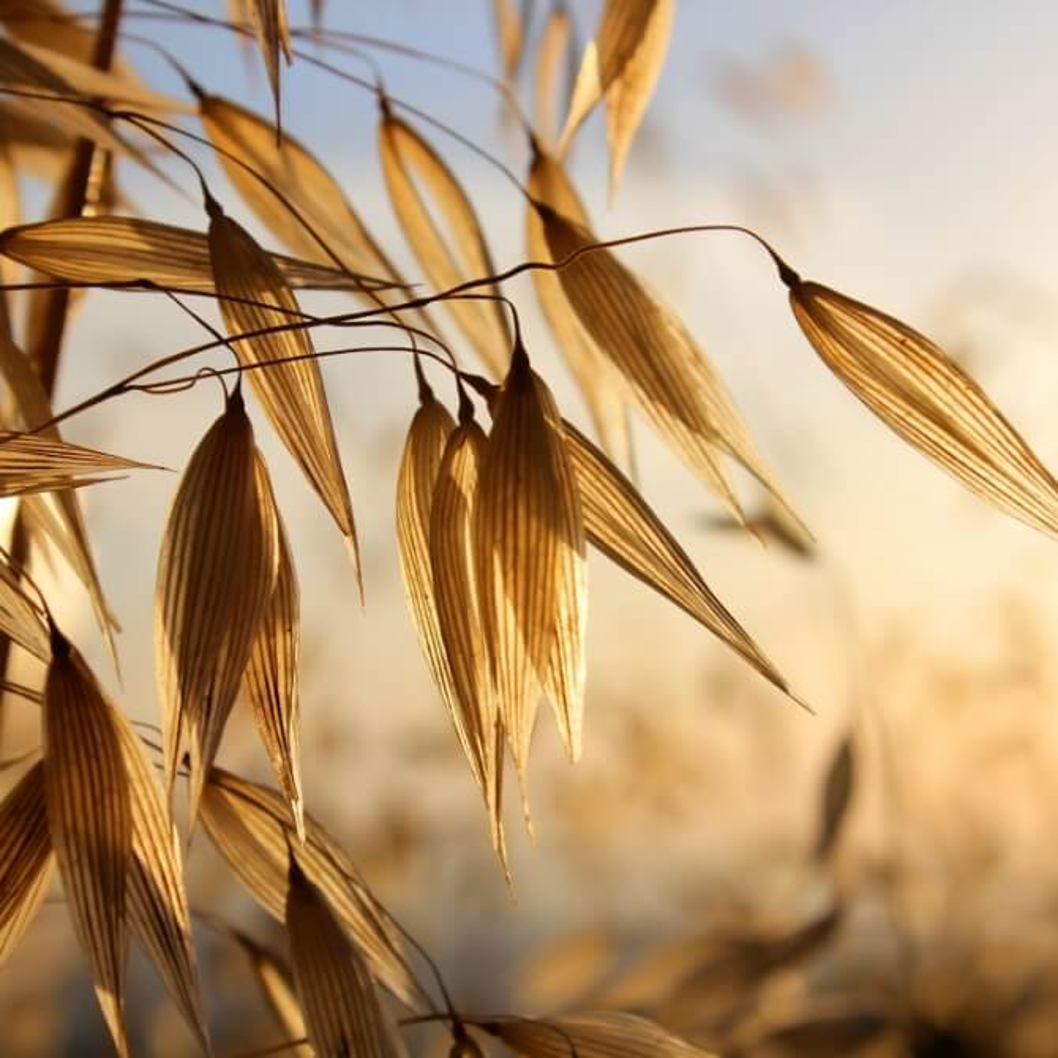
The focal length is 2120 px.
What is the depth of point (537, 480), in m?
0.11
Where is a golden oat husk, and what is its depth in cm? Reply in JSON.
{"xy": [466, 616], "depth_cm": 11.5}
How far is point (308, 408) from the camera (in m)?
0.12
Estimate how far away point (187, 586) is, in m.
0.11
